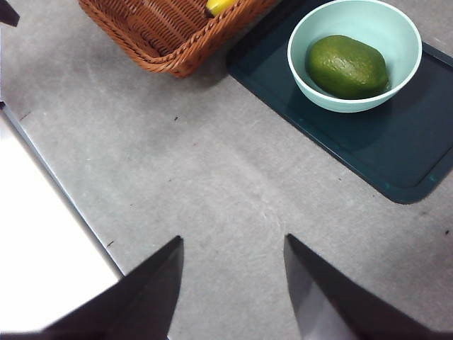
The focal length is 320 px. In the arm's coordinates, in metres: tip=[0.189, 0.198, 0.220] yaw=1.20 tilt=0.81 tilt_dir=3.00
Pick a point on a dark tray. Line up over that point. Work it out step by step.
Dark tray: at (397, 159)
Spot straight below the gripper: (277, 282)
Offset right in the picture ≈ 0.122 m
Offset up in the picture ≈ 0.114 m
Picture right, in the arm's axes = (cos(yaw), sin(yaw)) = (cos(1.20), sin(1.20)) = (0.362, 0.932)
Picture up, in the arm's axes = (-sin(yaw), cos(yaw)) = (-0.932, 0.362)
Move = offset right * picture right + offset up * picture up = 0.122 * (0.362, 0.932) + 0.114 * (-0.932, 0.362) = (-0.062, 0.155) m
New position = tip + move = (0.189, 0.198) + (-0.062, 0.155) = (0.127, 0.353) m
Length of the move = sqrt((-0.062)^2 + 0.155^2) = 0.167 m
Lined up to begin with (within 0.02 m)? 0.167 >= 0.02, so no
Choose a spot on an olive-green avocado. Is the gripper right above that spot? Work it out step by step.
Olive-green avocado: at (346, 66)
Spot straight below the gripper: (277, 282)
Offset right in the picture ≈ 0.078 m
Offset up in the picture ≈ 0.191 m
Picture right, in the arm's axes = (cos(yaw), sin(yaw)) = (cos(1.20), sin(1.20)) = (0.362, 0.932)
Picture up, in the arm's axes = (-sin(yaw), cos(yaw)) = (-0.932, 0.362)
Move = offset right * picture right + offset up * picture up = 0.078 * (0.362, 0.932) + 0.191 * (-0.932, 0.362) = (-0.150, 0.142) m
New position = tip + move = (0.189, 0.198) + (-0.150, 0.142) = (0.039, 0.340) m
Length of the move = sqrt((-0.150)^2 + 0.142^2) = 0.207 m
Lined up (within 0.02 m)? 0.207 >= 0.02, so no
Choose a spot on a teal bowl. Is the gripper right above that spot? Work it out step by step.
Teal bowl: at (403, 42)
Spot straight below the gripper: (277, 282)
Offset right in the picture ≈ 0.135 m
Offset up in the picture ≈ 0.217 m
Picture right, in the arm's axes = (cos(yaw), sin(yaw)) = (cos(1.20), sin(1.20)) = (0.362, 0.932)
Picture up, in the arm's axes = (-sin(yaw), cos(yaw)) = (-0.932, 0.362)
Move = offset right * picture right + offset up * picture up = 0.135 * (0.362, 0.932) + 0.217 * (-0.932, 0.362) = (-0.153, 0.204) m
New position = tip + move = (0.189, 0.198) + (-0.153, 0.204) = (0.036, 0.402) m
Length of the move = sqrt((-0.153)^2 + 0.204^2) = 0.255 m
Lined up (within 0.02 m)? 0.255 >= 0.02, so no
